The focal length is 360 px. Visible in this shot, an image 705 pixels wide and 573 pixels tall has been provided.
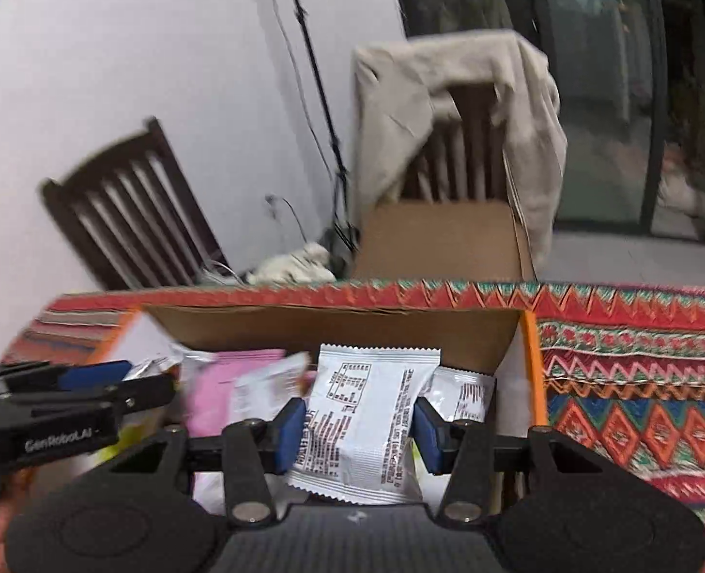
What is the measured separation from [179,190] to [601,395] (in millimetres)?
1021

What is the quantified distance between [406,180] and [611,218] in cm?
127.3

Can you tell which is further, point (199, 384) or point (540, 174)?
point (540, 174)

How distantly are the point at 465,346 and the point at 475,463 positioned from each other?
0.502ft

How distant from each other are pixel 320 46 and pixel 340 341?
1.467 meters

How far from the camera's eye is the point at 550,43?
42.79 inches

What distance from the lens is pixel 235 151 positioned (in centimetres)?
120.2

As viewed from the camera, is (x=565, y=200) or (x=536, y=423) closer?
(x=536, y=423)

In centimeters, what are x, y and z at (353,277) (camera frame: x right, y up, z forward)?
(0.2, 1.9, 76.3)

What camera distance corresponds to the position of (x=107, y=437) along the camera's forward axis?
0.393ft

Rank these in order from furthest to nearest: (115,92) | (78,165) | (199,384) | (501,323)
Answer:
(115,92) → (78,165) → (199,384) → (501,323)

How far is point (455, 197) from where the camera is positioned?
3.056 ft

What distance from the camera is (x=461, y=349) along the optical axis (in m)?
0.218

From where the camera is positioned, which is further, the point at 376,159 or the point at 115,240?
the point at 376,159

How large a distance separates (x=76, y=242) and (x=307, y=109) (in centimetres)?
118.9

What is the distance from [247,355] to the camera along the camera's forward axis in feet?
0.909

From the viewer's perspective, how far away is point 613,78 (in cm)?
116.8

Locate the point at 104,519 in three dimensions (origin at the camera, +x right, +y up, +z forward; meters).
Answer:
(-0.043, -0.038, 0.041)

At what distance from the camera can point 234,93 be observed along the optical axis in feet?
3.811

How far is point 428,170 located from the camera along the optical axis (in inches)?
35.79

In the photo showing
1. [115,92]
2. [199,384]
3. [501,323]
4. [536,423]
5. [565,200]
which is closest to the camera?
[536,423]

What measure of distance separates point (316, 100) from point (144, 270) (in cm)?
99.7

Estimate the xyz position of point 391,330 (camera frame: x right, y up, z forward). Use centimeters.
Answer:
(2.5, -2.7, 22.6)
